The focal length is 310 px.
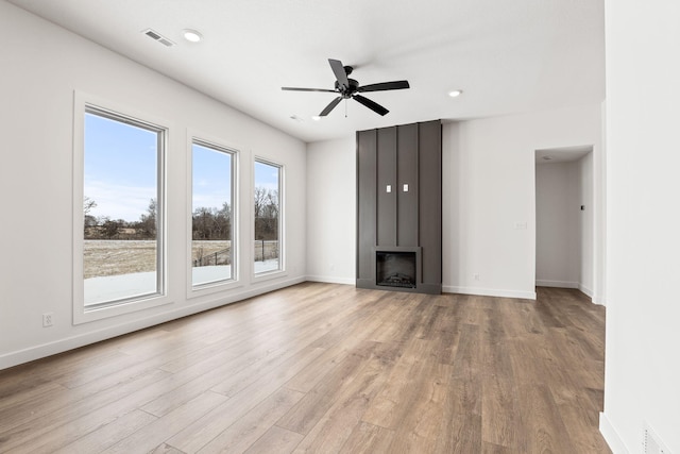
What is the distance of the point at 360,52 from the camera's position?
329 centimetres

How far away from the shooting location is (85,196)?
3.16m

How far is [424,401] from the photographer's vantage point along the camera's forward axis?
79.8 inches

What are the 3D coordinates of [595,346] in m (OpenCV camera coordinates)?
(2.51, 1.17, 3.02)

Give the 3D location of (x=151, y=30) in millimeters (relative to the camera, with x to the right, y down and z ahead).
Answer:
(-1794, -1870, 2920)

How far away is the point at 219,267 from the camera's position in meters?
4.73

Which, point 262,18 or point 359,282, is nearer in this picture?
point 262,18

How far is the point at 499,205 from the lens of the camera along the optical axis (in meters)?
5.26

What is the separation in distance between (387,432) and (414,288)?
3.94 meters

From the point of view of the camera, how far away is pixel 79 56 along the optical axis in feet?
9.90

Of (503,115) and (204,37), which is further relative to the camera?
(503,115)

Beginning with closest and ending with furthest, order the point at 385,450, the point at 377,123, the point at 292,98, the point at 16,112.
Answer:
the point at 385,450, the point at 16,112, the point at 292,98, the point at 377,123

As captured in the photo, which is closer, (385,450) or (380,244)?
(385,450)

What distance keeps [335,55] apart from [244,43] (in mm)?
943

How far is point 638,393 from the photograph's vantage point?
4.35ft

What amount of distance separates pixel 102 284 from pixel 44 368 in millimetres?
970

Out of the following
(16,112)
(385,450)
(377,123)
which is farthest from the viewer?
(377,123)

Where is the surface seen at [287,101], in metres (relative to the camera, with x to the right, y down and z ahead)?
(-0.79, -1.87, 4.59)

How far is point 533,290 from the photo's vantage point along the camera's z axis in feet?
16.6

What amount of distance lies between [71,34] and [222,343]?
11.0 feet

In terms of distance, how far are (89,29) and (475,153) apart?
542 cm

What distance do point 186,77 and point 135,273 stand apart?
2490 mm

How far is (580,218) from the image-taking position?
18.7 feet
